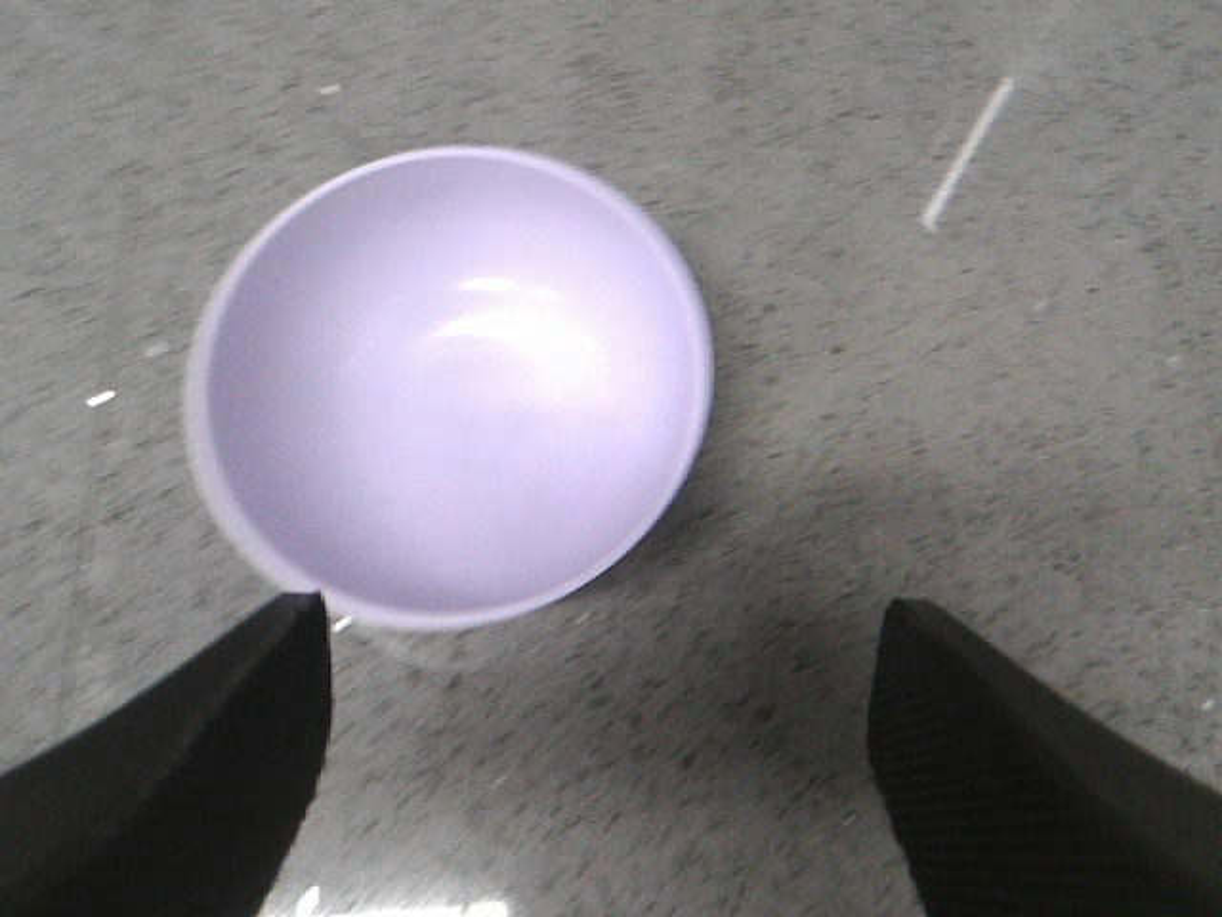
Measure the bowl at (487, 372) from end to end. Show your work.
Actual span: about 13.8 cm
Edge pixels: (200, 488), (698, 288)
Span in the image = sqrt((698 - 200)^2 + (488 - 288)^2) = 537 px
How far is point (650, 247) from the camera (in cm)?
26.2
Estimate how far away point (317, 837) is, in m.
0.261
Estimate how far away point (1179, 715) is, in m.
0.280
